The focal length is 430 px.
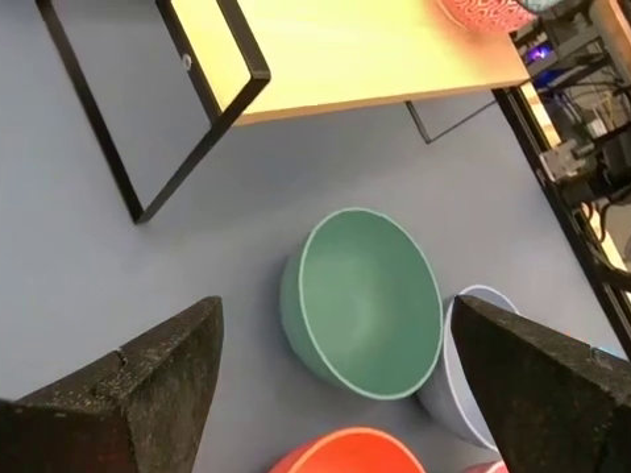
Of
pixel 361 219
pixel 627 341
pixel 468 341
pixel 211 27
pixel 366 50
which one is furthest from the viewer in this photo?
pixel 627 341

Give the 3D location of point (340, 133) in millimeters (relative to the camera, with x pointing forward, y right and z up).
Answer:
(486, 28, 116)

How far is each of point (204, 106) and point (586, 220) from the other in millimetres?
788

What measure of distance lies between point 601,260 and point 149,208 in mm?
780

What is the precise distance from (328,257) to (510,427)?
306 millimetres

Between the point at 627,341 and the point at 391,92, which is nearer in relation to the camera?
the point at 391,92

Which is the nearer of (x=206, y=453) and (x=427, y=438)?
(x=206, y=453)

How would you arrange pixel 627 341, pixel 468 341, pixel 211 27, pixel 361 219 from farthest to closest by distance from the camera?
pixel 627 341 → pixel 361 219 → pixel 211 27 → pixel 468 341

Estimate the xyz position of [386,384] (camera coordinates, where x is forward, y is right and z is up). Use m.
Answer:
(0.335, 0.055, -0.116)

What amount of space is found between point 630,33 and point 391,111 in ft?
6.032

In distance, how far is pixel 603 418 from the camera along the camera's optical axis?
2.43 inches

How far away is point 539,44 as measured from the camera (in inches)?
97.15

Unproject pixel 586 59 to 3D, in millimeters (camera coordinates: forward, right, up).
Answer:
(2210, 1380, 899)

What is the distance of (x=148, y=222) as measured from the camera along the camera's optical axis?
31.6 cm

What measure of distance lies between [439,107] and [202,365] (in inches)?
24.80

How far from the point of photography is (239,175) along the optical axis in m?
0.380

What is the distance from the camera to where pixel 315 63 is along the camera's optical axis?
9.92 inches

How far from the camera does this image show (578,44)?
6.674ft

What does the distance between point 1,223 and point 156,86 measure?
165 millimetres

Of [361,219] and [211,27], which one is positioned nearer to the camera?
[211,27]

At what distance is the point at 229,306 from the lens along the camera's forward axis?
336mm

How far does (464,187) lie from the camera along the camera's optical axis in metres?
0.614

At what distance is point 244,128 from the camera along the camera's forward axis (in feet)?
1.317
